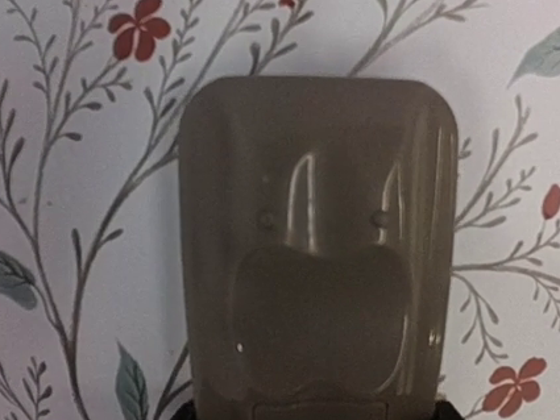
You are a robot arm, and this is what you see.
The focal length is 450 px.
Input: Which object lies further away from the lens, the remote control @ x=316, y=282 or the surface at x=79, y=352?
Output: surface at x=79, y=352
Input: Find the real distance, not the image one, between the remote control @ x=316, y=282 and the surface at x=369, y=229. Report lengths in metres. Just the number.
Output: 0.012
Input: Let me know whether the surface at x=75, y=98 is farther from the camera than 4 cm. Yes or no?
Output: yes
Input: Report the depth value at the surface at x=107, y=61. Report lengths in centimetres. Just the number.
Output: 8.8
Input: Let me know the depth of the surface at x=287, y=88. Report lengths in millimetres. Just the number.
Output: 72
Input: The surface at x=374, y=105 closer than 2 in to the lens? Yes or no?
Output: no
